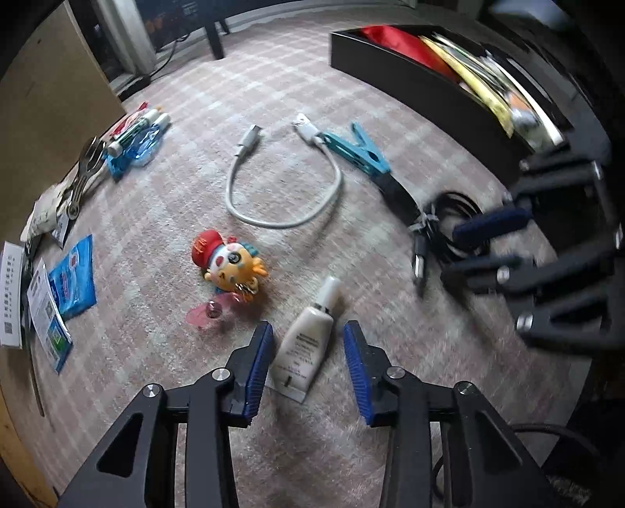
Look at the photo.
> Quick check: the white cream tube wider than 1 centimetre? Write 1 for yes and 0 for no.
1
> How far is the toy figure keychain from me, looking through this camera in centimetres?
~11.9 centimetres.
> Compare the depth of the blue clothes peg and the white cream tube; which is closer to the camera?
The white cream tube.
